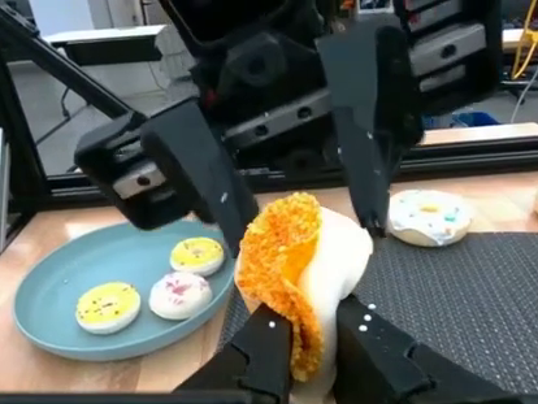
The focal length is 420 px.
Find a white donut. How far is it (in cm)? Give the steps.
Pixel: (179, 295)
Edges: (155, 312), (203, 278)
Span in the image = sqrt((203 - 155)^2 + (312 - 278)^2) = 59 px
Physical span ≈ 4.8 cm
Distance = focal length * physical span / span in the image = 420 * 4.8 / 59 = 34.2 cm
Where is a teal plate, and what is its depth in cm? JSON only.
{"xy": [122, 252], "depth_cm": 41.1}
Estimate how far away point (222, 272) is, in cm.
36.8
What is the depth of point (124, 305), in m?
0.321
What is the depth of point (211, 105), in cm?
18.1
